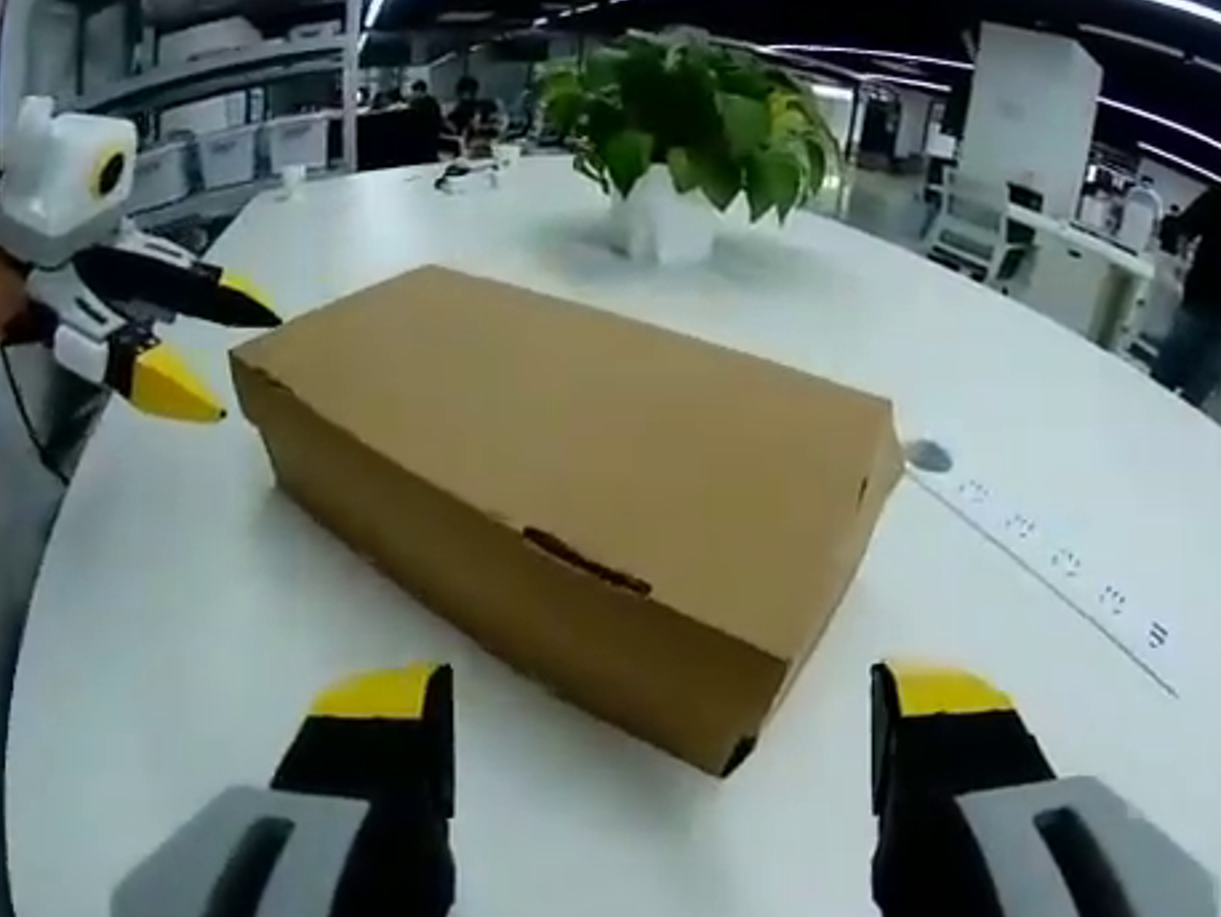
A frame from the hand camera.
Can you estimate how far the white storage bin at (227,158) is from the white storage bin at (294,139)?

0.314 m.

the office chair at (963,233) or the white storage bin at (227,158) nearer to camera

The white storage bin.

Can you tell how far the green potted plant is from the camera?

0.556 m.

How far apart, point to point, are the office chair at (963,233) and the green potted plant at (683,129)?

2.882 m.

